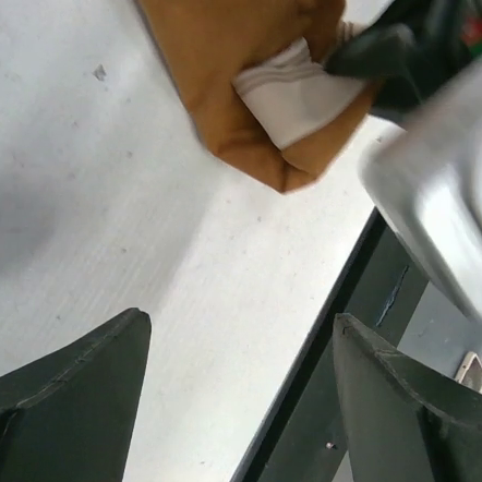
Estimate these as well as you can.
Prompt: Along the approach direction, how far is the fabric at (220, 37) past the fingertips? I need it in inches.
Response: Something like 4.1in.

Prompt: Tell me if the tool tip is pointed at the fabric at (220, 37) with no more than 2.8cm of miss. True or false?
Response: False.

